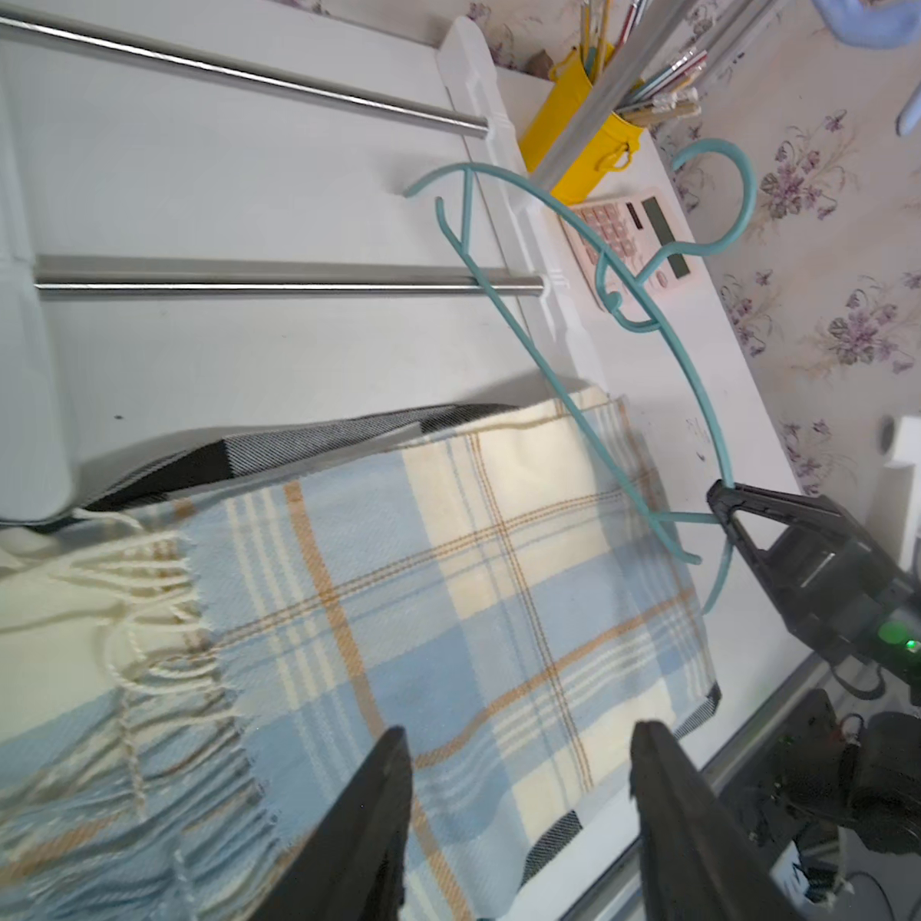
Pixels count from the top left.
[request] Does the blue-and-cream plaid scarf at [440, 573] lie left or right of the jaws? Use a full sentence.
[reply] The blue-and-cream plaid scarf at [440, 573] is positioned to the gripper's left.
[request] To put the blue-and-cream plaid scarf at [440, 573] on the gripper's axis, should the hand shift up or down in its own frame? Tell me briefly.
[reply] The gripper should go down.
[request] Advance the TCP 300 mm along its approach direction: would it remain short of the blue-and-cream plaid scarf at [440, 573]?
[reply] No.
